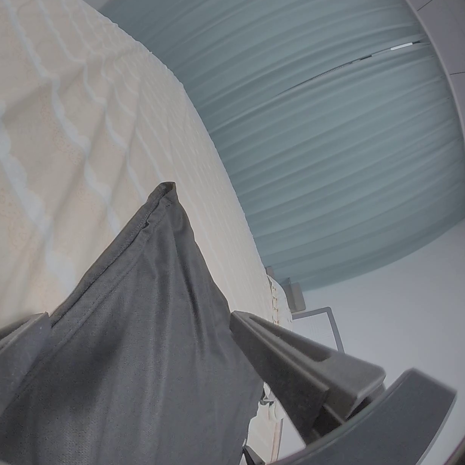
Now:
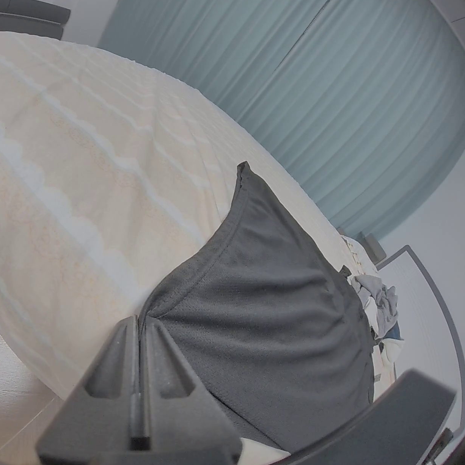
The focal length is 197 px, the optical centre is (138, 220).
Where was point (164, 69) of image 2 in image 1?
[161, 52]
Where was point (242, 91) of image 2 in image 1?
[228, 105]
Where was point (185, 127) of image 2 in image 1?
[99, 116]
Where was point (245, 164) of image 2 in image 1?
[172, 186]
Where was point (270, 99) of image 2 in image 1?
[252, 124]
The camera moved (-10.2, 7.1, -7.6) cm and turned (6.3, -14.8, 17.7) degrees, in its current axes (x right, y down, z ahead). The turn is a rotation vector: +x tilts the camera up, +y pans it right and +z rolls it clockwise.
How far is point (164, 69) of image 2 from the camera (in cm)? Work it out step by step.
Same point in image 1: (161, 52)
Lens distortion: too large to triangulate
Depth ≈ 149.2 cm
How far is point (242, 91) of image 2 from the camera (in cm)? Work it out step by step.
Same point in image 1: (228, 105)
Lens distortion: too large to triangulate
Depth ≈ 125.1 cm
